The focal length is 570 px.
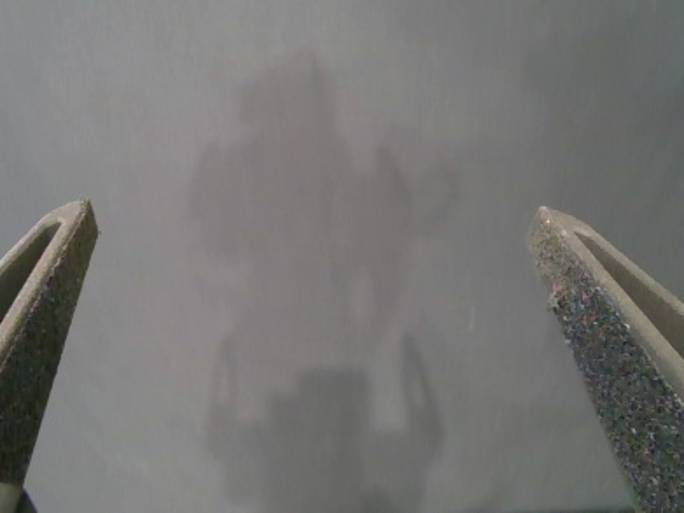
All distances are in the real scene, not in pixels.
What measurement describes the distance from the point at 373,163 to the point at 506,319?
12.4 cm

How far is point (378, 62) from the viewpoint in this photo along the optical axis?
1.235 ft

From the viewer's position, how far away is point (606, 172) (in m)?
0.37

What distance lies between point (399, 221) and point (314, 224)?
0.05 metres

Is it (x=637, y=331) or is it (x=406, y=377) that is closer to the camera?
(x=637, y=331)

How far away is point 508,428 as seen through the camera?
1.130 ft

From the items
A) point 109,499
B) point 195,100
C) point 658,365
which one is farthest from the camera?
point 195,100

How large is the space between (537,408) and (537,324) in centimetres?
4.8

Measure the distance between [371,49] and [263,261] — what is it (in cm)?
15.8

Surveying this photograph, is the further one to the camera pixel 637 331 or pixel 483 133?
pixel 483 133

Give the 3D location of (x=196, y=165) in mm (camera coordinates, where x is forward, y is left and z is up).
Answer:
(360, 95, 59)

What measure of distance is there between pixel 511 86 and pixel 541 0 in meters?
0.06

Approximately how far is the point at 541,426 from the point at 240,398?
6.88 inches

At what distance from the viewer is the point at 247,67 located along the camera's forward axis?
0.37 m

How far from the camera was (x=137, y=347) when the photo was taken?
1.120 ft

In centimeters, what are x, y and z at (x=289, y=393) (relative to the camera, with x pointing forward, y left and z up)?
(34.2, 3.2, -8.2)

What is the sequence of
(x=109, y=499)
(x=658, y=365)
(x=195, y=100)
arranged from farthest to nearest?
1. (x=195, y=100)
2. (x=109, y=499)
3. (x=658, y=365)

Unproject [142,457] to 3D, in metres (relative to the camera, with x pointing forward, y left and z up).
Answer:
(0.331, 0.120, -0.121)

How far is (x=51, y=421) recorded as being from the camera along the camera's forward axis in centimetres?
33.0

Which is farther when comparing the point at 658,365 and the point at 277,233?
the point at 277,233

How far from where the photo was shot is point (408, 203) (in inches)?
14.28

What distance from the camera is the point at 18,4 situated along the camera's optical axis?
372 mm

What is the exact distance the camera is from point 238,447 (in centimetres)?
33.5
